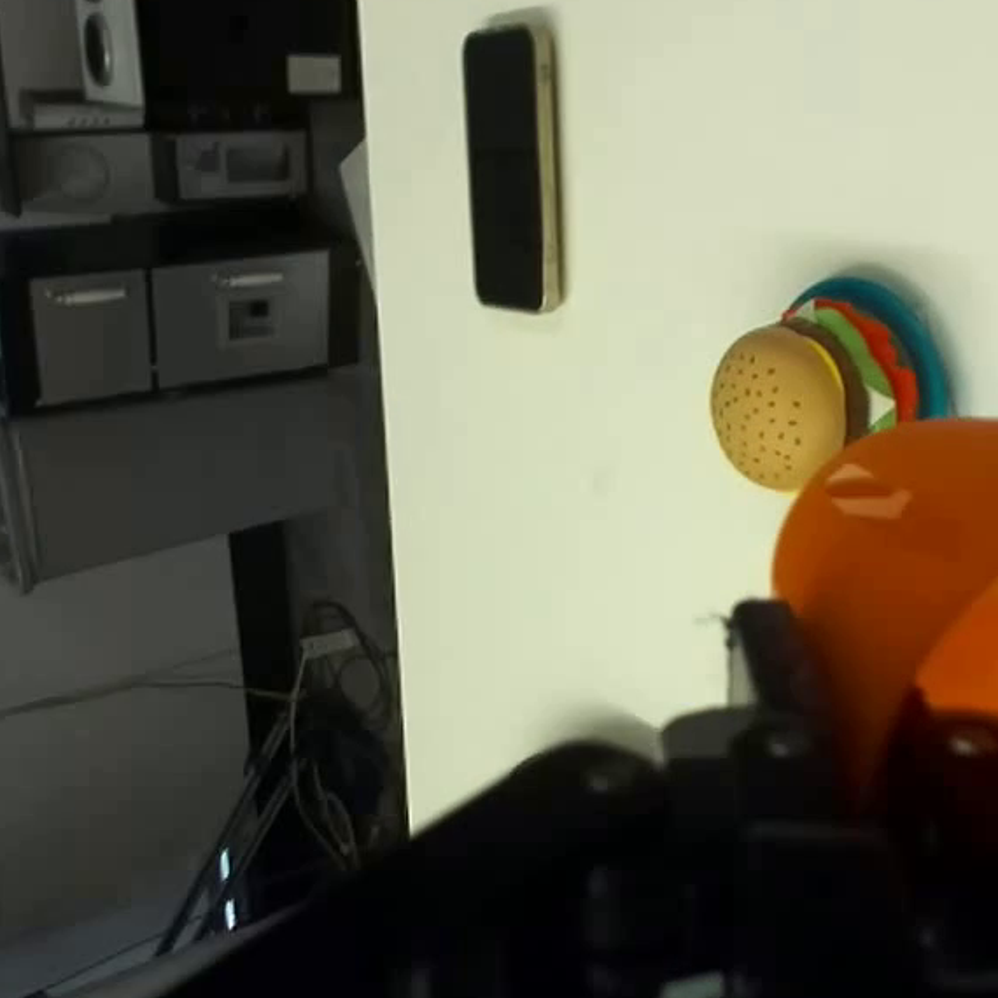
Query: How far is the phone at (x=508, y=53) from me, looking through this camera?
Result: Its depth is about 65.9 cm.
